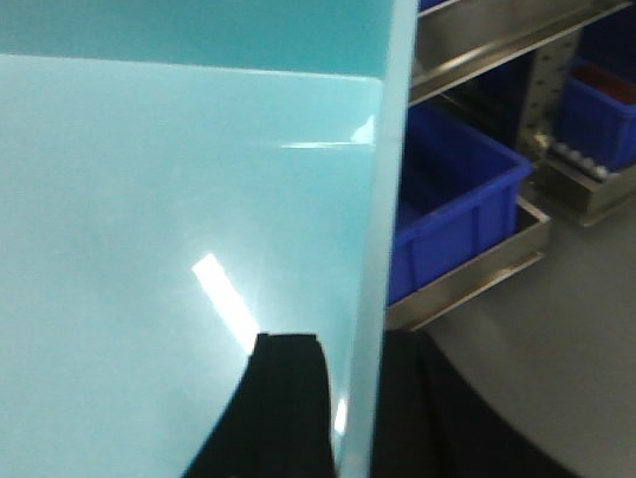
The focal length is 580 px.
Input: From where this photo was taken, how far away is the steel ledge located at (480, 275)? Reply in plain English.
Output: About 116.3 cm.
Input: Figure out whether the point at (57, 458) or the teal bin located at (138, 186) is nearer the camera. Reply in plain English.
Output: The point at (57, 458).
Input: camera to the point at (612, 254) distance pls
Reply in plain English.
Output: Approximately 134.3 cm.
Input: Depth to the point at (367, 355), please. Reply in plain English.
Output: The point at (367, 355) sits about 10.2 cm away.
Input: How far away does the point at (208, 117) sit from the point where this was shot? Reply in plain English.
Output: Approximately 22.1 cm.
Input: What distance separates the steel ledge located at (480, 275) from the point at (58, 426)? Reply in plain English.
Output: It comes to 105.5 cm.
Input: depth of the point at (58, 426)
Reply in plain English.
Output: Roughly 18.9 cm.
